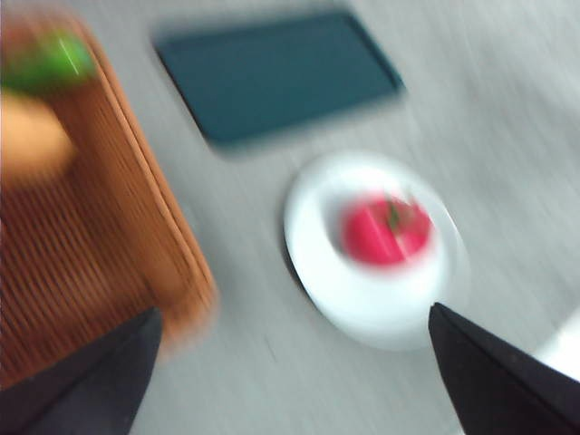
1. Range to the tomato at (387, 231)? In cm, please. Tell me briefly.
35.6 cm.
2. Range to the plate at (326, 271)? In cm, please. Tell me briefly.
38.5 cm.
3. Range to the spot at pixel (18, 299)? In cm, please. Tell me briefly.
29.3 cm.
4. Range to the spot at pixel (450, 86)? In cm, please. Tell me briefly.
56.0 cm.
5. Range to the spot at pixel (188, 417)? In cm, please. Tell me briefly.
30.5 cm.
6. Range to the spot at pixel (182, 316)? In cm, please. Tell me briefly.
27.3 cm.
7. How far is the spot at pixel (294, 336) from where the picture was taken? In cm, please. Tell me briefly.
Looks like 35.4 cm.
